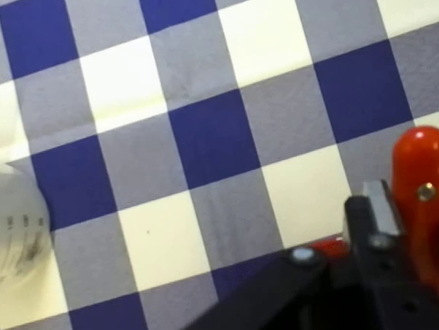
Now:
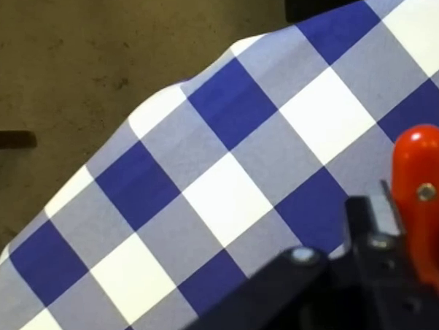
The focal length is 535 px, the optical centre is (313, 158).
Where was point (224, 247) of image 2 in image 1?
out of view
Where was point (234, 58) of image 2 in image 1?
out of view
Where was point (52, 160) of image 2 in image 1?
out of view
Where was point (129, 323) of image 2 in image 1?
out of view
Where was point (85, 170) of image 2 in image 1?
out of view
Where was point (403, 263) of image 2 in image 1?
on the gripper
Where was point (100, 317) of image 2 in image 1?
out of view
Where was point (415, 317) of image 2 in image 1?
on the gripper
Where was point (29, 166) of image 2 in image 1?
out of view
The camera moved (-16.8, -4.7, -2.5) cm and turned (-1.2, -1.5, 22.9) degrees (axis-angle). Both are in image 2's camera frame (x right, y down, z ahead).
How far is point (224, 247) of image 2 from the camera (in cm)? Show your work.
Match in image 1: out of view, so can't triangulate
Estimated depth: about 33.8 cm
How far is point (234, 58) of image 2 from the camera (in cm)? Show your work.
Match in image 1: out of view, so can't triangulate
Estimated depth: about 33.6 cm
